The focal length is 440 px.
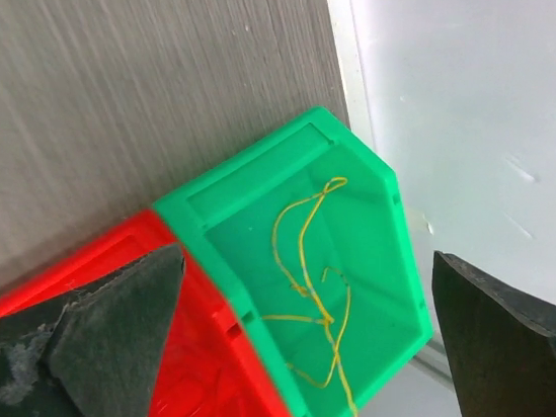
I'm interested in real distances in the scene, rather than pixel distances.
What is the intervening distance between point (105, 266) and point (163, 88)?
102mm

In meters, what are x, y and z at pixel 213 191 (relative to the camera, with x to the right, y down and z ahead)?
(-0.034, -0.009, 0.238)

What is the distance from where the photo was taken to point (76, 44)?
22.2 centimetres

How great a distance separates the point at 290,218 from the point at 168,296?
18.0cm

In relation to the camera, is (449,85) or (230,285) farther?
(449,85)

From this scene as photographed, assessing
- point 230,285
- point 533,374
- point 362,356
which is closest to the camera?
point 533,374

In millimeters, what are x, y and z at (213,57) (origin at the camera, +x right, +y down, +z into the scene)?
(-37, -89, 260)

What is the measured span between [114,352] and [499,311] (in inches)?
3.49

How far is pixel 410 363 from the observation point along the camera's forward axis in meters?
0.42

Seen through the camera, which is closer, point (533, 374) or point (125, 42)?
point (533, 374)

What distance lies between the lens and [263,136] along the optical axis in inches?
11.46

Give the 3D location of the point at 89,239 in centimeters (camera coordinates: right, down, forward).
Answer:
(-10.2, 1.7, 24.7)

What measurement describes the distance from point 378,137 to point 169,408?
25.6 centimetres

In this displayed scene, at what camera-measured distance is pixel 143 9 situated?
0.768ft

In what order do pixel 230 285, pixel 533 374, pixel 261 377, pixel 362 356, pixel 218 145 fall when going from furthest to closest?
pixel 362 356 > pixel 218 145 > pixel 261 377 > pixel 230 285 > pixel 533 374

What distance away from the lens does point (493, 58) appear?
0.819 ft

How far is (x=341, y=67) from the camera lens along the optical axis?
0.33 metres

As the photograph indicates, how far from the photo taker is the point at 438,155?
31.8cm

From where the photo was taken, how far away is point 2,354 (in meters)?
0.07

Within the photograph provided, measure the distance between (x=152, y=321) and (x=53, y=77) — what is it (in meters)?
0.15

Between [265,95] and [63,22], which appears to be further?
[265,95]

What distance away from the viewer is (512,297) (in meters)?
0.10

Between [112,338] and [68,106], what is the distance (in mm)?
161
